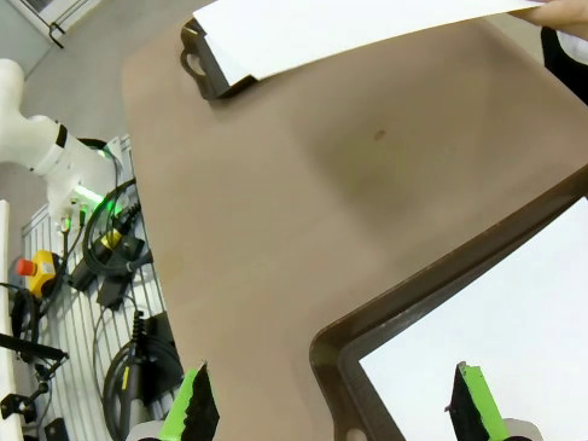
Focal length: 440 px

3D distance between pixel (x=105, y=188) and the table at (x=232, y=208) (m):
0.462
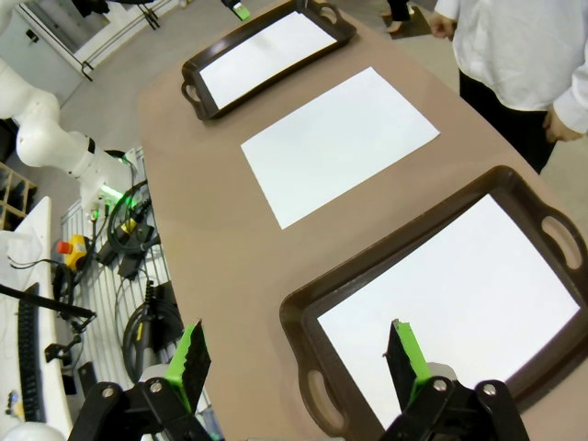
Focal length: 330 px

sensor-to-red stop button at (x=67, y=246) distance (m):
0.813
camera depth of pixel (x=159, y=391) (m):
0.086
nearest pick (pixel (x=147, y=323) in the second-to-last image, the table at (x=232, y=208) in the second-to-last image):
table at (x=232, y=208) in the second-to-last image
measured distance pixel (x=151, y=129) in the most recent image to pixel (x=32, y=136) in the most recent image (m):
0.311
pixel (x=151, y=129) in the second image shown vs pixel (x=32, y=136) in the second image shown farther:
pixel (x=151, y=129) in the second image shown
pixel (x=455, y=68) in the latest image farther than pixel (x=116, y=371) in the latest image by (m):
0.846
